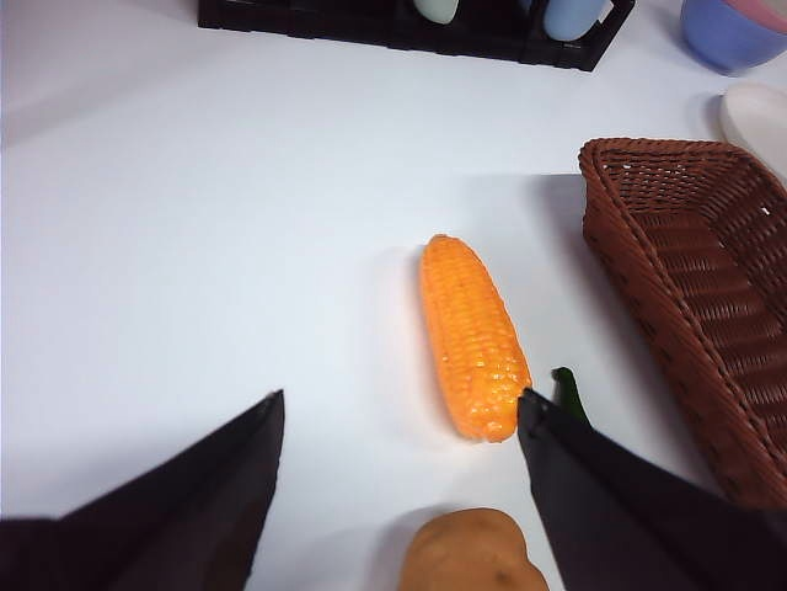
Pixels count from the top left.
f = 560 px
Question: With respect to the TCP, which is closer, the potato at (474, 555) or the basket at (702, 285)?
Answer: The potato.

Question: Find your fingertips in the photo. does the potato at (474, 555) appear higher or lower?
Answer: Lower.

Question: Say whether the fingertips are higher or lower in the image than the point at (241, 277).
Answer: Lower.

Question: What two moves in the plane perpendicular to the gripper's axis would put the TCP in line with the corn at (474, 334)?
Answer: Right 3.9 cm, down 5.4 cm.

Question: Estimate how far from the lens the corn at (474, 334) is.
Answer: Around 30.5 cm.

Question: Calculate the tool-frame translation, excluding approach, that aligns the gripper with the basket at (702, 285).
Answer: Right 23.0 cm, down 7.1 cm.

